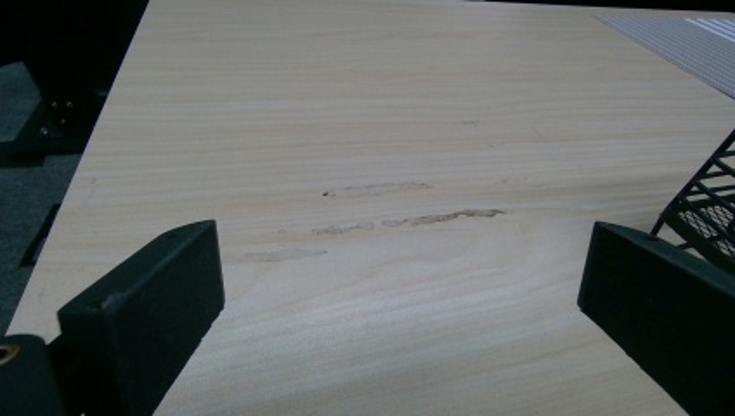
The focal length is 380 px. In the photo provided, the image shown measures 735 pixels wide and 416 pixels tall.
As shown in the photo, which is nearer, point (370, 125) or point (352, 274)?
point (352, 274)

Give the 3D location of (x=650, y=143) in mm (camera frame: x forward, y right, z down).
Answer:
(265, 201, -46)

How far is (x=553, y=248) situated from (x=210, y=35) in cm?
30.3

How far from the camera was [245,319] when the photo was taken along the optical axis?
0.14 m

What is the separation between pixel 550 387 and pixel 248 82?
0.25 m

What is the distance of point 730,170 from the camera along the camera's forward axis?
0.15 metres

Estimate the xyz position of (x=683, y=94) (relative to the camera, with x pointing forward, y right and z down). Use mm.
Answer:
(329, 279, -100)

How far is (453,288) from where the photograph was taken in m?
0.16

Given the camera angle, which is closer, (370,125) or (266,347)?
(266,347)

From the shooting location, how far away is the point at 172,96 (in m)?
0.24

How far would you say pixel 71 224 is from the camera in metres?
0.16

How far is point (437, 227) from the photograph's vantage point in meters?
0.19

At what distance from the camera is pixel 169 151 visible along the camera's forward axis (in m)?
0.20

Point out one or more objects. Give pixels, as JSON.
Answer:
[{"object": "black wire rack", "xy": [706, 203]}]

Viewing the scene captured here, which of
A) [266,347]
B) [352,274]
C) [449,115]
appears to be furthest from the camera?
[449,115]

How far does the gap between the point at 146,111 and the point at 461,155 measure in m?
0.19

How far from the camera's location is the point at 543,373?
0.457ft

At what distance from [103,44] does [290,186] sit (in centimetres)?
123.1
